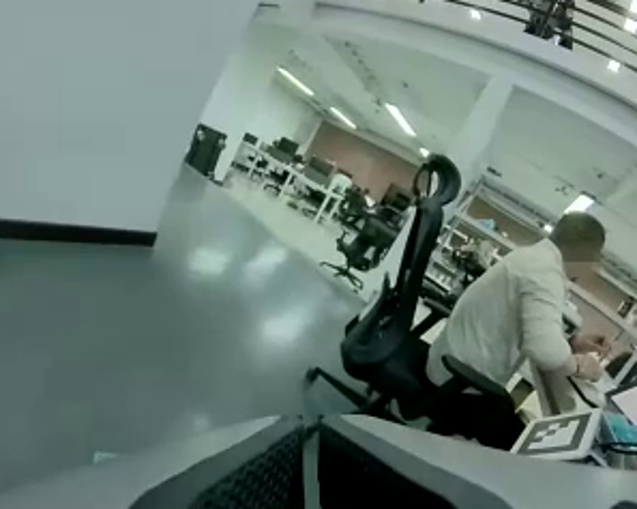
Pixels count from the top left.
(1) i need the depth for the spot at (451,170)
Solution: approximately 3.4 feet
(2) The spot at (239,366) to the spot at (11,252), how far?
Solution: approximately 4.0 feet
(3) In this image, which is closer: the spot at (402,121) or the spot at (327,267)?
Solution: the spot at (327,267)
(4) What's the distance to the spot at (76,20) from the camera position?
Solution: approximately 3.2 feet
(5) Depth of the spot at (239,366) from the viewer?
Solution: approximately 4.7 feet
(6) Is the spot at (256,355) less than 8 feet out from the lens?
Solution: yep
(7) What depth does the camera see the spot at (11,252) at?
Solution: approximately 3.8 feet
